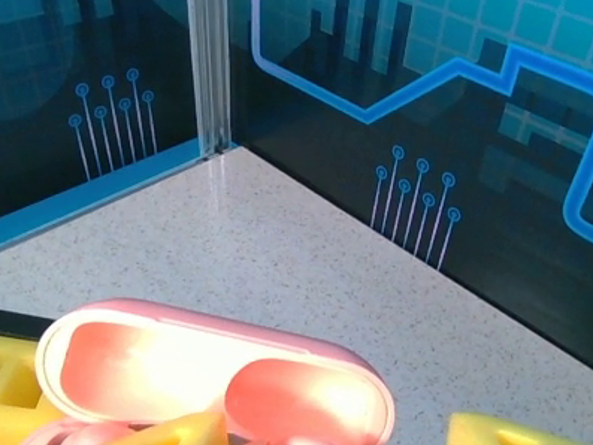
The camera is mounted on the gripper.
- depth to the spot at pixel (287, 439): 10 centimeters
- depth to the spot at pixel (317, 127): 79 centimeters
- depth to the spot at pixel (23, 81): 71 centimeters
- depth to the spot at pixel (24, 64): 71 centimeters
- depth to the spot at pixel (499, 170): 60 centimeters
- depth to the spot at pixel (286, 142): 85 centimeters
